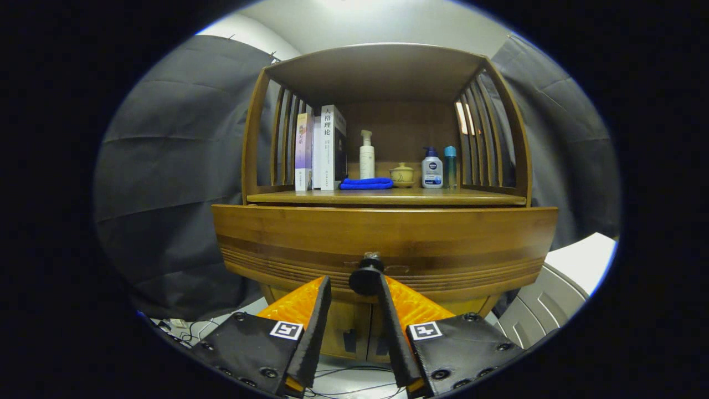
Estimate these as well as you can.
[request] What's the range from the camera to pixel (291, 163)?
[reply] Depth: 0.49 meters.
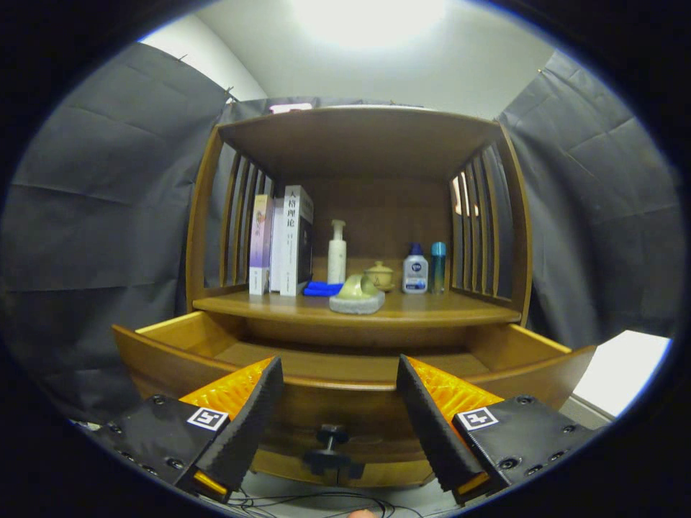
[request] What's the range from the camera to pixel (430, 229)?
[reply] Depth: 0.65 meters.
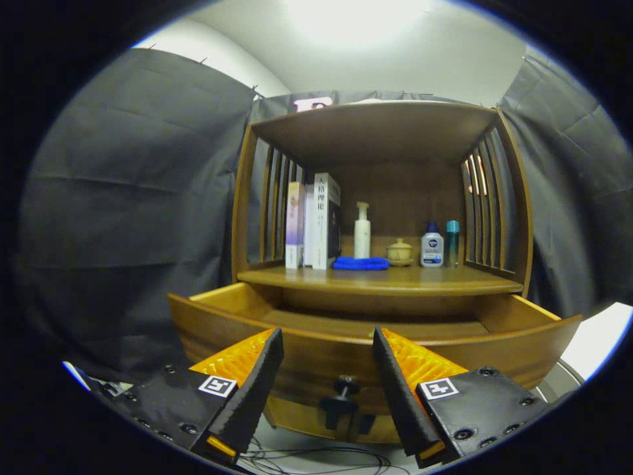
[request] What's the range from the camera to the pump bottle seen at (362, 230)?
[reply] Depth: 0.58 meters.
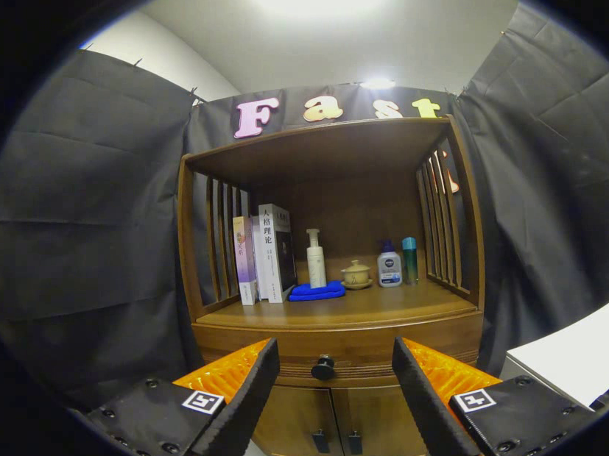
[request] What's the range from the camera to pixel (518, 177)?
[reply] Depth: 0.81 meters.
